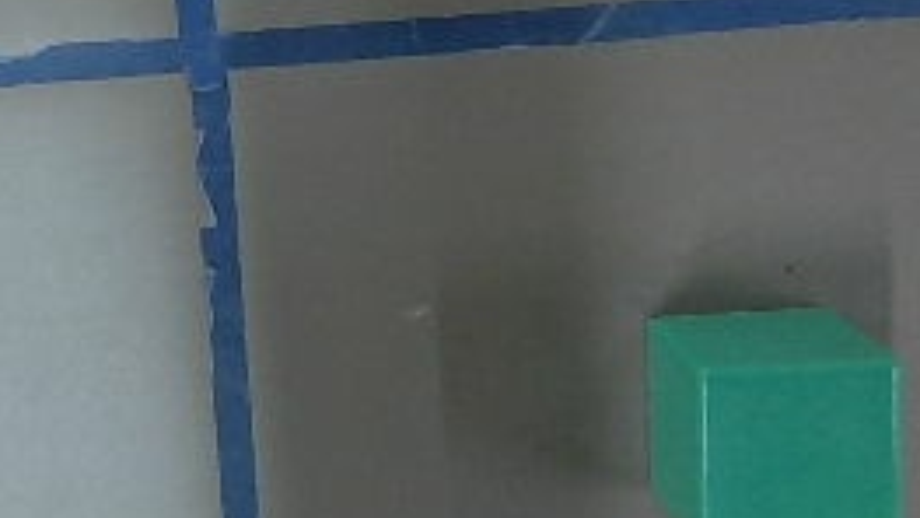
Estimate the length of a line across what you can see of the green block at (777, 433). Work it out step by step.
Physical size ≈ 6.0 cm
Edge pixels: (652, 433), (900, 433)
Apparent size = 900 − 652 = 248 px
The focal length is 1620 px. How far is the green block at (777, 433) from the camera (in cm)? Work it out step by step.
Distance = focal length × physical size / apparent size = 1620 × 6.0 / 248 = 39.2 cm
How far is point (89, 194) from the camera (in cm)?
42.8
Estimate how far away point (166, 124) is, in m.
0.425
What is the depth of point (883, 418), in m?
0.387
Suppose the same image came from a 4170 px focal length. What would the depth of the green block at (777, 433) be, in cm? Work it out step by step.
Distance = focal length × physical size / apparent size = 4170 × 6.0 / 248 = 100.9 cm
